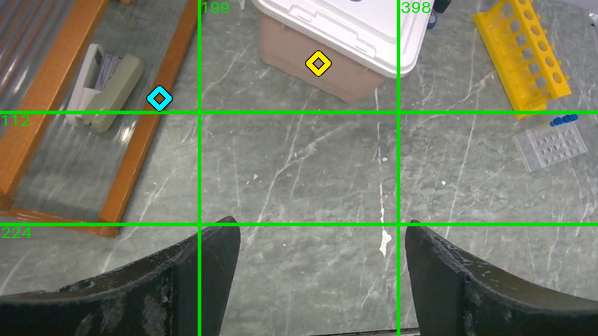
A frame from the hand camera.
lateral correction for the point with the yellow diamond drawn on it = 21 mm left
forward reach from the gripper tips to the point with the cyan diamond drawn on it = 276 mm
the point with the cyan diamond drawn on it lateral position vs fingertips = 225 mm left
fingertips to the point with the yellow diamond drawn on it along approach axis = 329 mm
